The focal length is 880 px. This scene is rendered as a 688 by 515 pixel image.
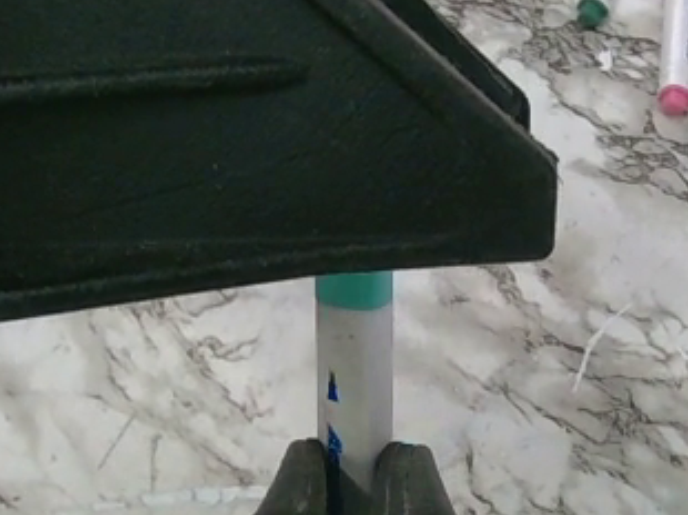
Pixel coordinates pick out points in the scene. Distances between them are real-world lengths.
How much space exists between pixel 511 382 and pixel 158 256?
9.68 inches

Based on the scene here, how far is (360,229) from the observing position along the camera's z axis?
106 mm

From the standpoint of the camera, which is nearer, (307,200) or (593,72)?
(307,200)

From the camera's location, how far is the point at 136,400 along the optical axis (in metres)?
0.40

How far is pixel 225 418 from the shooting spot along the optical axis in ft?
1.24

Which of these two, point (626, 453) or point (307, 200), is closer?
point (307, 200)

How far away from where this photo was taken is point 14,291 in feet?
0.34

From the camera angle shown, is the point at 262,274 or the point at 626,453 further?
the point at 626,453

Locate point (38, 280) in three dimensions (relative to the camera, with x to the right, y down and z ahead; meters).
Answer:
(-0.036, 0.003, 0.105)

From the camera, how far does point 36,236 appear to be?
10.9cm

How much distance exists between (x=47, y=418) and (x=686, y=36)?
1.072ft

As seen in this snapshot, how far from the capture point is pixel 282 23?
99 mm

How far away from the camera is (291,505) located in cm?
10.9

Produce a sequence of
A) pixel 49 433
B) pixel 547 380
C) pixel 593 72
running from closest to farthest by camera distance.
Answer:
pixel 547 380 → pixel 593 72 → pixel 49 433

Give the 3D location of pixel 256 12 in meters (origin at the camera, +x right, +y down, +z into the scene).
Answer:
(-0.009, -0.026, 0.099)

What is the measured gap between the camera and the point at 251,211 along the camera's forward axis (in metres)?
0.11

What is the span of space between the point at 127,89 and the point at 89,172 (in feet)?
0.04

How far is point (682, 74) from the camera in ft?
1.07

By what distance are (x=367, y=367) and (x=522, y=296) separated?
214 mm

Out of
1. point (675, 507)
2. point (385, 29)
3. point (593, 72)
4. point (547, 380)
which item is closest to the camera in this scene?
point (385, 29)

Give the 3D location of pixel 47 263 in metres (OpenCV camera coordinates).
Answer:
(-0.035, 0.001, 0.107)

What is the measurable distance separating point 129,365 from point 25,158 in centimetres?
31.5
